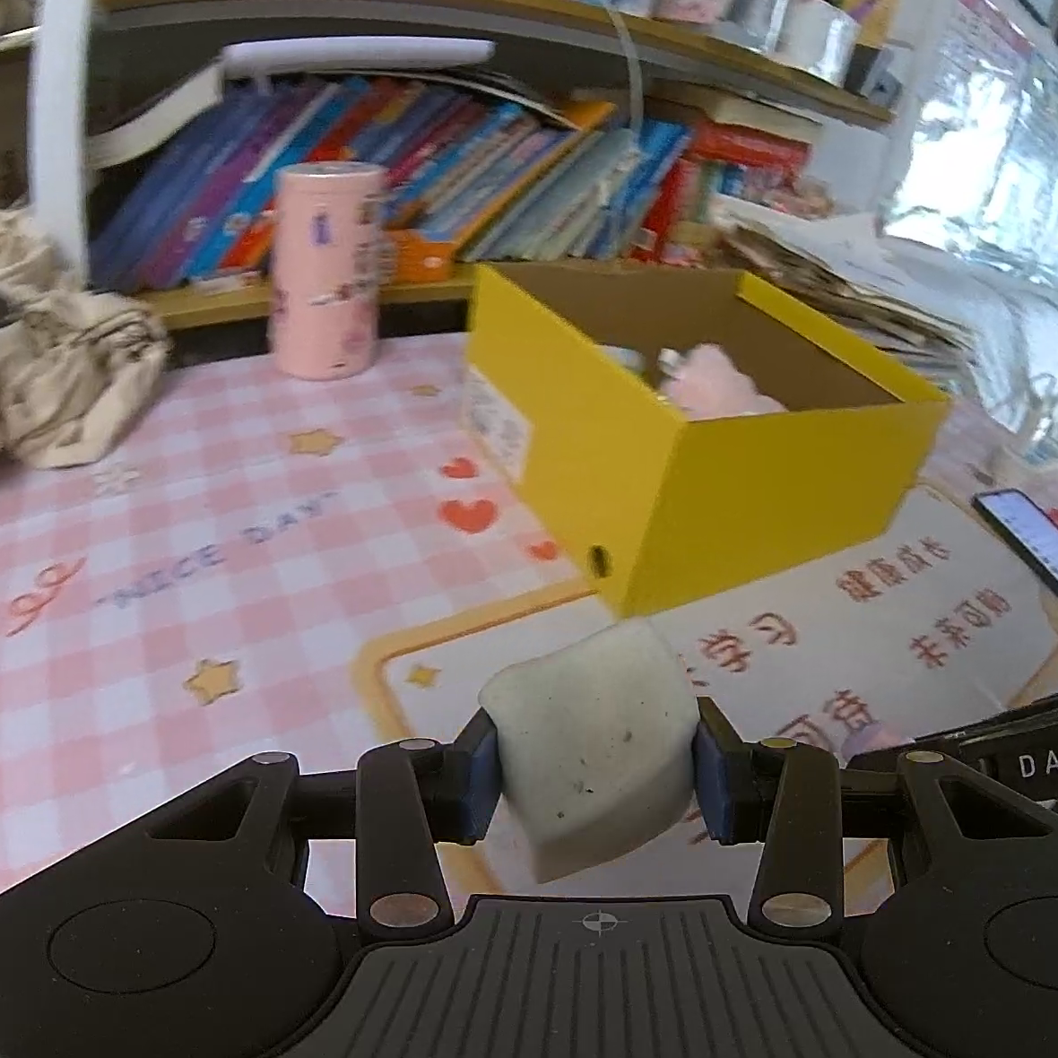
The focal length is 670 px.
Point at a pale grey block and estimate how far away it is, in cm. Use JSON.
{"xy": [593, 750], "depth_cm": 13.0}
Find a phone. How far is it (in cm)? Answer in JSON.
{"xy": [1050, 549], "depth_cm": 50.3}
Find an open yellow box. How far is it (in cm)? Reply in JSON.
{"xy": [718, 463], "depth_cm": 30.4}
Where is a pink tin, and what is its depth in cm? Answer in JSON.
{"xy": [328, 271], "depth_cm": 43.0}
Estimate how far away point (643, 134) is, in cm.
68.3
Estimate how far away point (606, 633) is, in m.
0.149
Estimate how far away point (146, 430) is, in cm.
39.0
